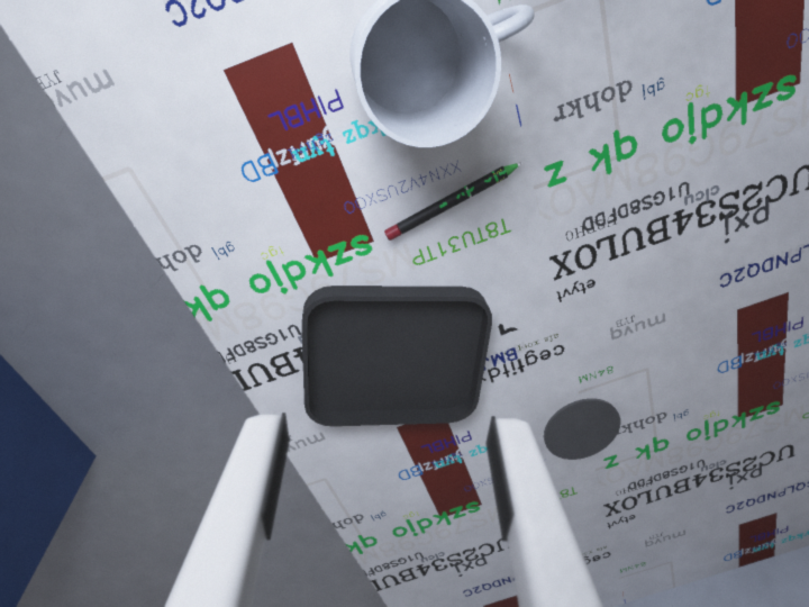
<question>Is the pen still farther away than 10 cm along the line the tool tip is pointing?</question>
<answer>Yes</answer>
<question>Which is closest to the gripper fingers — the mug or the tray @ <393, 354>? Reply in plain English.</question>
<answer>Closest is the mug.</answer>
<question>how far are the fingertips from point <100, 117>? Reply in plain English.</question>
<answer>Approximately 40.3 cm.</answer>
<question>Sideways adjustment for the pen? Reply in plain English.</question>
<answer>Estimate: 4.8 cm to the right.</answer>
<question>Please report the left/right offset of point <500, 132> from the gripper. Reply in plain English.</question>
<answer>8.9 cm to the right, approximately.</answer>
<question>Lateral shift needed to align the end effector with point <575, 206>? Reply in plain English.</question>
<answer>Something like 16.6 cm to the right.</answer>
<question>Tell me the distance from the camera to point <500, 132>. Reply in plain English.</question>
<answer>I'd estimate 43.4 cm.</answer>
